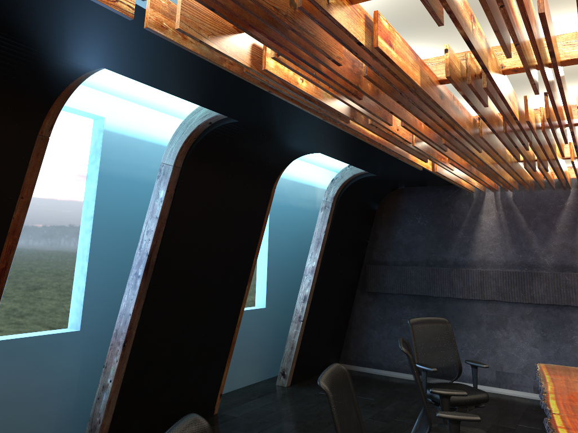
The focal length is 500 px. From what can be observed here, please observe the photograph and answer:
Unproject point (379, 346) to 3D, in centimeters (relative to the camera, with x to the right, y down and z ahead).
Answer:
(150, 212, 867)

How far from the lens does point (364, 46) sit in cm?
245

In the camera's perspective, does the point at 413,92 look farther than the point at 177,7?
Yes

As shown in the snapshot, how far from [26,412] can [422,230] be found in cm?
602

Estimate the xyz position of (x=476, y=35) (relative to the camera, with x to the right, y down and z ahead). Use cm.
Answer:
(98, -94, 249)

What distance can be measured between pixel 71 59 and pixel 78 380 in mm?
3474

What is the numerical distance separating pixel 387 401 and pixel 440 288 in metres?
2.04

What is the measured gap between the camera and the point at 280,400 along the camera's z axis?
273 inches

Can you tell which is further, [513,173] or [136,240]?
[513,173]

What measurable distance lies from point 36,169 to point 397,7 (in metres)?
2.83

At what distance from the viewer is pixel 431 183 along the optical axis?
8067mm

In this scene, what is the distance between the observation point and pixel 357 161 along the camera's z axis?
6223mm

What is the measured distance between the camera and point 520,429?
6118 mm

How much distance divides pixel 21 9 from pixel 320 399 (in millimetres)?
6057

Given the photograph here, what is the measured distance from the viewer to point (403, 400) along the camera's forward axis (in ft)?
23.3

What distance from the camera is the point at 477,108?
347 cm

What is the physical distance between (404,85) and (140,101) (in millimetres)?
3646

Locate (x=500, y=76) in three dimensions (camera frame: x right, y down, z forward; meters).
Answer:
(1.36, -0.90, 3.10)

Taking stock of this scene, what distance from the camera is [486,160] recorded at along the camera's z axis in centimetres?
552

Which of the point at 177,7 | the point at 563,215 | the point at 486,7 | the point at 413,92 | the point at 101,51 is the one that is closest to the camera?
the point at 486,7

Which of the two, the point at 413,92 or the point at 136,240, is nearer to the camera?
the point at 413,92

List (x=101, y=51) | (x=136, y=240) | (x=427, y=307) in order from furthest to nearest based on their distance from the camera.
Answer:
(x=427, y=307) > (x=136, y=240) > (x=101, y=51)

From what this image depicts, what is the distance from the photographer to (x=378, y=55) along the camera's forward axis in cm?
261
